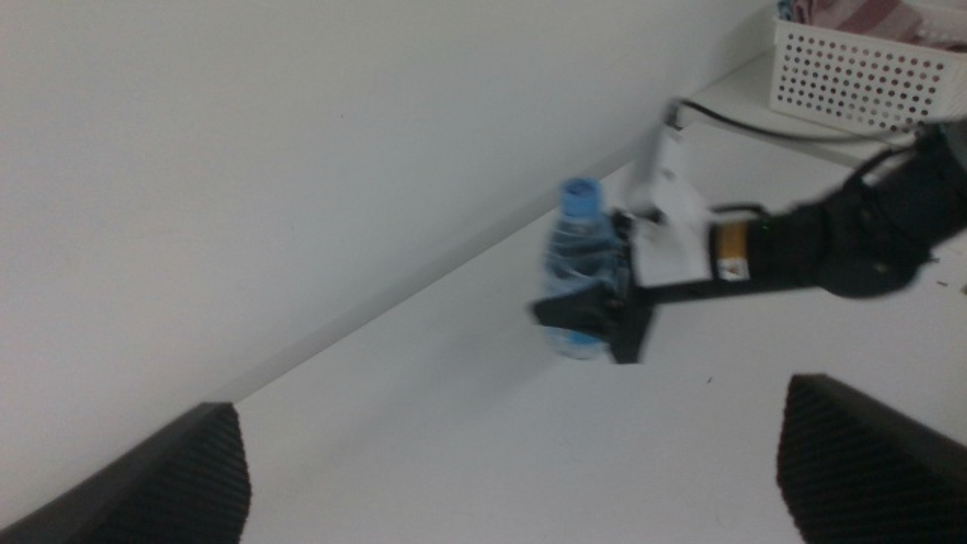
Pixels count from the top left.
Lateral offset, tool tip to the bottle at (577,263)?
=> 66 mm to the right.
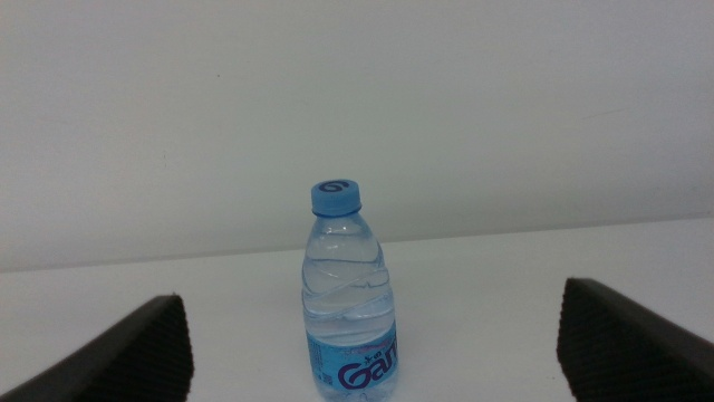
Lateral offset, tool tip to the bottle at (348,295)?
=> 11 mm to the left.
